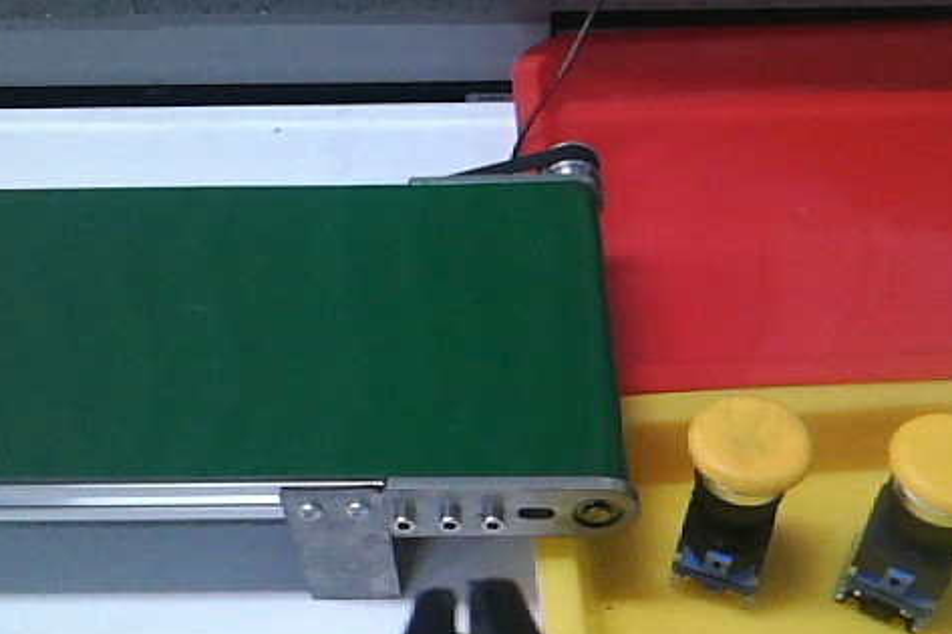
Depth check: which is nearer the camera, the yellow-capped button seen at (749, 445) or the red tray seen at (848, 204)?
yellow-capped button

